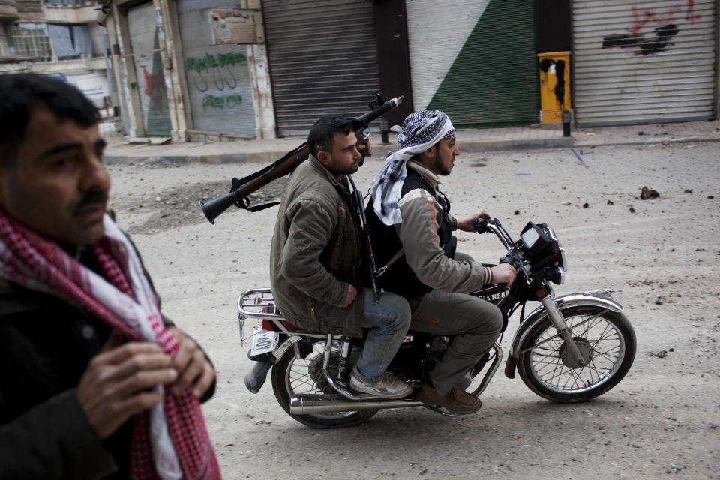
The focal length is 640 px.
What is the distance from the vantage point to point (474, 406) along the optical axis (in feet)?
12.0

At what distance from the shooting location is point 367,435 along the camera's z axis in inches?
151

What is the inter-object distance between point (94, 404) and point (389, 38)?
1405 centimetres

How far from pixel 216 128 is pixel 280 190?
793 cm

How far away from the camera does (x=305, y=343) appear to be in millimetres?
3641

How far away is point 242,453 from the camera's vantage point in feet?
12.2

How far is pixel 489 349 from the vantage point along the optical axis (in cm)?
356

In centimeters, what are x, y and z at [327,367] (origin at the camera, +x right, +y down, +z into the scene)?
(-19, 73, 364)

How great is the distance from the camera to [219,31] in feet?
47.2

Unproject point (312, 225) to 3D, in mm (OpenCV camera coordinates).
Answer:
(-238, -73, 3188)

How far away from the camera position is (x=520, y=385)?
13.9 ft

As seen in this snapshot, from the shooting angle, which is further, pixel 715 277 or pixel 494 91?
pixel 494 91

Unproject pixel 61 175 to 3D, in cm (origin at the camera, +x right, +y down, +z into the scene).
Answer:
(-58, -13, 123)

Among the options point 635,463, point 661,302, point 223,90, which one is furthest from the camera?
point 223,90

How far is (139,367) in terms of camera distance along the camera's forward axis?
3.95 feet

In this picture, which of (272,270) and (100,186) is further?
(272,270)

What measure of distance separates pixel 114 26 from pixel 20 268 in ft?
70.1

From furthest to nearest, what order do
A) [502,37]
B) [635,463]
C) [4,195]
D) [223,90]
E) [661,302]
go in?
[223,90] → [502,37] → [661,302] → [635,463] → [4,195]

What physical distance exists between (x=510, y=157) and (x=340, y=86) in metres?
5.37

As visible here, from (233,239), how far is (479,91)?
8276 mm

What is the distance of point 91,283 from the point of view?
1.24 metres

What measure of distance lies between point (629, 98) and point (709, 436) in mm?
11325

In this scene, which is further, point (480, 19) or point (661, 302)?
point (480, 19)
